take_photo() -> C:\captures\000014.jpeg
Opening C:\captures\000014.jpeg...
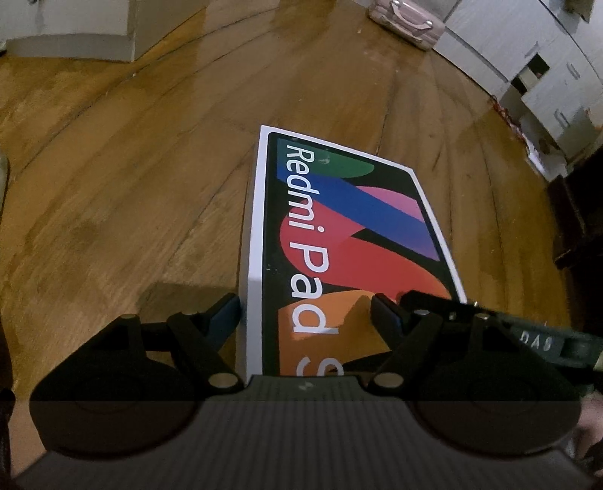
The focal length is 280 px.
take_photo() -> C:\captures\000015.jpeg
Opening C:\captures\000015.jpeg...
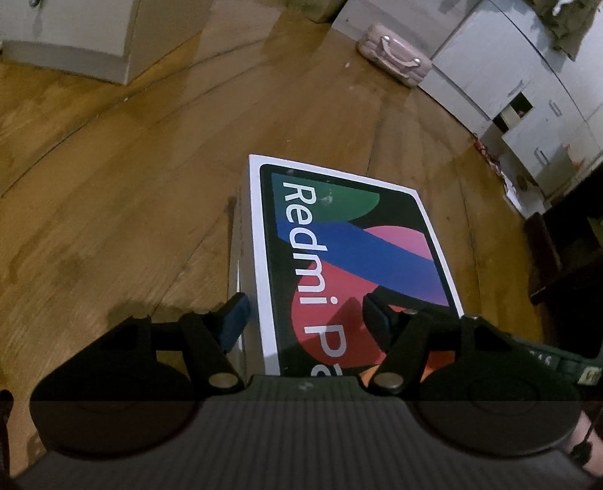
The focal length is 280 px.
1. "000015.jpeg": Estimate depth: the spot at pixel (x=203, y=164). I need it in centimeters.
The depth of the spot at pixel (x=203, y=164) is 27.2 cm.
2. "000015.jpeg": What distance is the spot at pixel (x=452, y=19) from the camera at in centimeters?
The spot at pixel (x=452, y=19) lies at roughly 76.4 cm from the camera.
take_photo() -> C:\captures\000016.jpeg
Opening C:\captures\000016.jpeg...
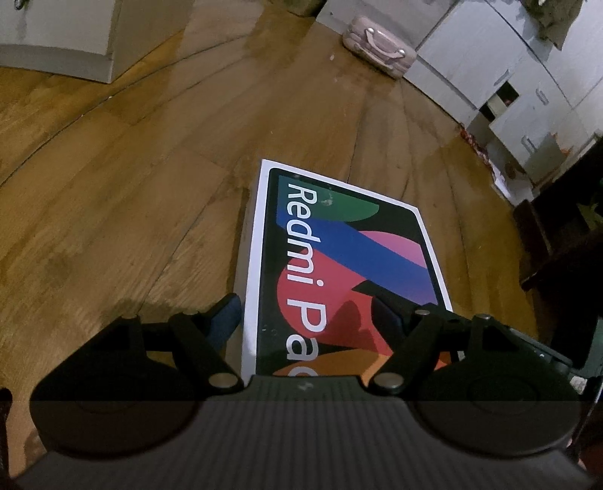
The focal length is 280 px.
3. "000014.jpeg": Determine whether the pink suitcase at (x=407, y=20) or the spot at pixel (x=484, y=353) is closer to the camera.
Of the pink suitcase at (x=407, y=20) and the spot at pixel (x=484, y=353), the shallower in depth is the spot at pixel (x=484, y=353).
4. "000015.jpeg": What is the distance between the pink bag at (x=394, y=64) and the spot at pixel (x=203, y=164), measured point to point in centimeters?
Going straight from the pink bag at (x=394, y=64) to the spot at pixel (x=203, y=164) covers 86.0 cm.
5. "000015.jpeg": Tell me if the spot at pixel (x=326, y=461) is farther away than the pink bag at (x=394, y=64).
No.
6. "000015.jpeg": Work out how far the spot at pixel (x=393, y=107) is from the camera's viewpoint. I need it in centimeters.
The image puts the spot at pixel (x=393, y=107) at a depth of 67.5 cm.
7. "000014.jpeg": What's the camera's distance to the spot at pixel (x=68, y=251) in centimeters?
The distance between the lens and the spot at pixel (x=68, y=251) is 16.0 cm.
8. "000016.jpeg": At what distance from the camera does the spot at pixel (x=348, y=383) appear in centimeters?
The distance from the camera to the spot at pixel (x=348, y=383) is 6.1 cm.
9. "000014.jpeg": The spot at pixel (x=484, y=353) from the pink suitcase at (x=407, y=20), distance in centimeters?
The distance separating the spot at pixel (x=484, y=353) and the pink suitcase at (x=407, y=20) is roughly 102.1 cm.
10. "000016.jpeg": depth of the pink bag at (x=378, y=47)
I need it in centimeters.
By my estimate, the pink bag at (x=378, y=47) is 78.6 cm from the camera.
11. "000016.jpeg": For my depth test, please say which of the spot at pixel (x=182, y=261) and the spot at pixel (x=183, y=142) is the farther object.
Between the spot at pixel (x=182, y=261) and the spot at pixel (x=183, y=142), the one lying at greater depth is the spot at pixel (x=183, y=142).
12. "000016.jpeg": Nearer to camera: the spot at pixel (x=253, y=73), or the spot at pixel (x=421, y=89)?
Of the two, the spot at pixel (x=253, y=73) and the spot at pixel (x=421, y=89), the one nearest the camera is the spot at pixel (x=253, y=73).
